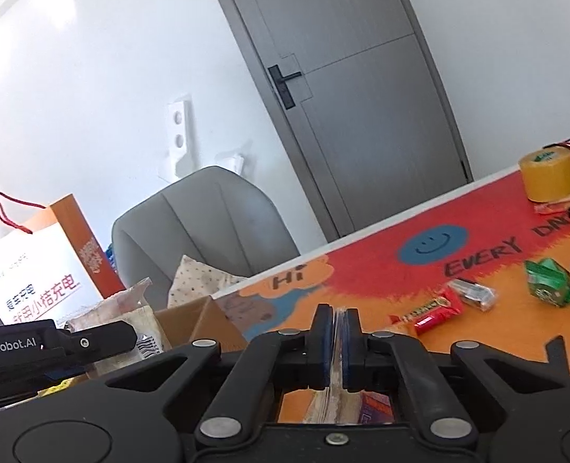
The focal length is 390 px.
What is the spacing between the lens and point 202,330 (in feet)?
1.11

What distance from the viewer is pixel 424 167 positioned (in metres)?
1.97

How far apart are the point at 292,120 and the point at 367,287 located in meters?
1.58

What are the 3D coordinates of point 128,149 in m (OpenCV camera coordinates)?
(-0.863, -0.434, 1.989)

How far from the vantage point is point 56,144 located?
198.7cm

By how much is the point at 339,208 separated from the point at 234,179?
3.539 ft

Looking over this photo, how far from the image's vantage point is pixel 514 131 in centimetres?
123.4

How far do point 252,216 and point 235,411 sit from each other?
100.7cm

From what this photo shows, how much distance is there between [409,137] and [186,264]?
1.40 metres

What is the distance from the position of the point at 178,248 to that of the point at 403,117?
4.506ft

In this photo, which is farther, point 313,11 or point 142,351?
point 313,11

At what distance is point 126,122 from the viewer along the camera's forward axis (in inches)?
76.33

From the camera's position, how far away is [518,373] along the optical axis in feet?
0.23

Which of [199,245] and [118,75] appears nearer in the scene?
[199,245]

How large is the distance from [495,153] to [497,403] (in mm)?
1727

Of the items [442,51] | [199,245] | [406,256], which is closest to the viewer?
[406,256]

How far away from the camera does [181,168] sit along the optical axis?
192.7 cm

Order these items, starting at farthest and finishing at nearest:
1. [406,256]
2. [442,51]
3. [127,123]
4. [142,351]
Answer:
[127,123]
[442,51]
[406,256]
[142,351]

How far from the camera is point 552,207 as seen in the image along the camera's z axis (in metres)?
0.40

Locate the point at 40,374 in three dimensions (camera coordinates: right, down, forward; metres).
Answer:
(-0.121, 0.069, 0.154)

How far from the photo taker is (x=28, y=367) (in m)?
0.15

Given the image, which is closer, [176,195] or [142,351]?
[142,351]

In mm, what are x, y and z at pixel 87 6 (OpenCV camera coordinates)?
(-1147, -1218, 1718)
